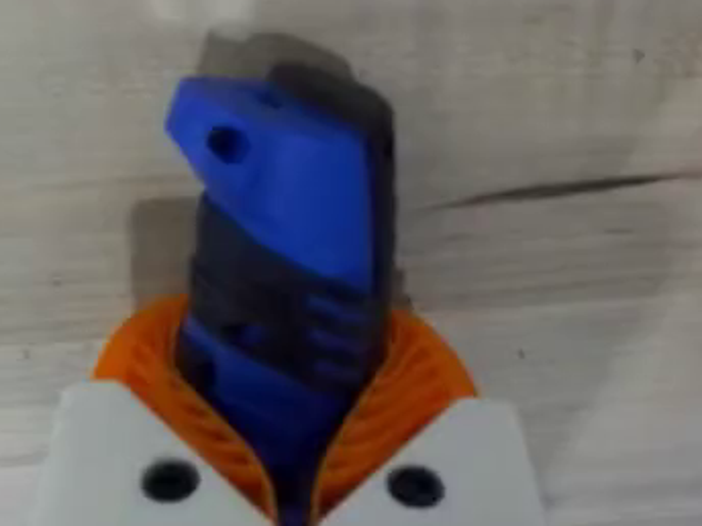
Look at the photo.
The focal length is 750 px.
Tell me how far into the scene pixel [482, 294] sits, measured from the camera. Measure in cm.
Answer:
I'd say 20.3cm.
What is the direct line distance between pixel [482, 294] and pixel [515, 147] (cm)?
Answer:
Roughly 4.2cm in a straight line.
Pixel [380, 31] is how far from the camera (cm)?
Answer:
It's roughly 16.2cm from the lens.
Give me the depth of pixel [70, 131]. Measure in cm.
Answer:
The camera is 16.3cm from pixel [70, 131].
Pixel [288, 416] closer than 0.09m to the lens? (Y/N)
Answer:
N
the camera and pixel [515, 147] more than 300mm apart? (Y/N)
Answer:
N
